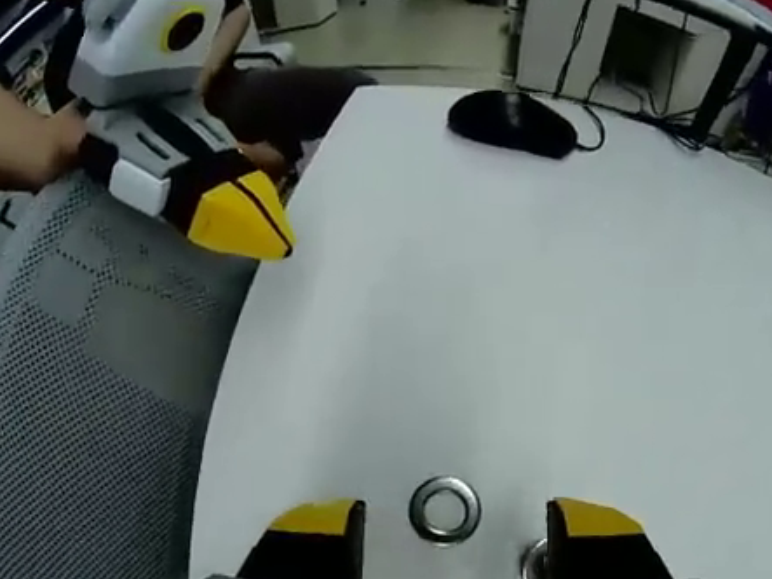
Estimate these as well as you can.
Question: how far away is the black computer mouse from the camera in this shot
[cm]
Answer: 25.9 cm

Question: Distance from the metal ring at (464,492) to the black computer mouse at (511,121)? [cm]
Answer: 27.3 cm

